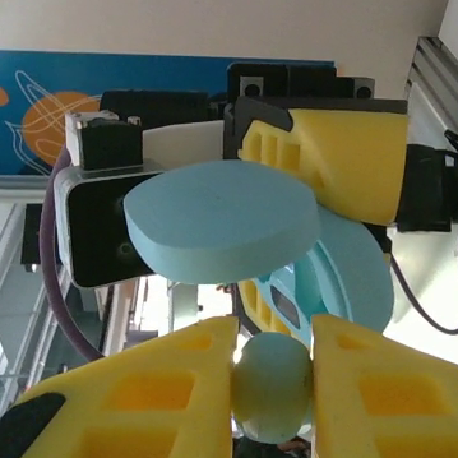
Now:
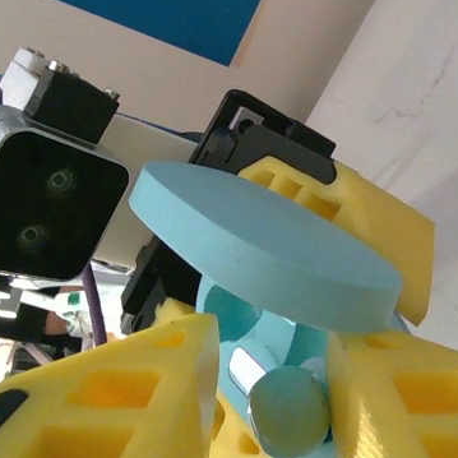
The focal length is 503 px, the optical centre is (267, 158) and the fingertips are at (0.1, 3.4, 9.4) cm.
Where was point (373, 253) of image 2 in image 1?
[309, 192]
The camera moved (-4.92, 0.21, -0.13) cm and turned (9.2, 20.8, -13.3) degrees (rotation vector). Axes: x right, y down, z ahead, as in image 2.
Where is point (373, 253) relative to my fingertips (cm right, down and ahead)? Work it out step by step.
Match in image 1: (309, 192)
Lens distortion: small
Corrected for the turn = (309, 192) rotated by (-9.2, -20.8, 13.3) degrees = (103, 265)
Parallax in x = 103 - 373 = -270 px
Pixels from centre = 103 - 267 = -164 px
Depth = (focal length * move right - pixels from centre * move ahead) / parallax = (503 * (-4.92) - (-164) * (-0.13)) / (-270) = (-2474.76 - 21.32) / (-270) = -2496.08 / (-270) = 9.2 cm
Right of the camera = (x - centre x) * depth / focal length = (373 - 267) * 9.2 / 503 = 1.9 cm
Down from the camera = (y - centre y) * depth / focal length = (253 - 158) * 9.2 / 503 = 1.7 cm
Offset = (right, down, depth) - fingertips = (1.9, 1.7, 9.2) - (0.1, 3.4, 9.4) = (1.8, -1.7, -0.2) cm
Would closing now pinch that exact spot? maybe
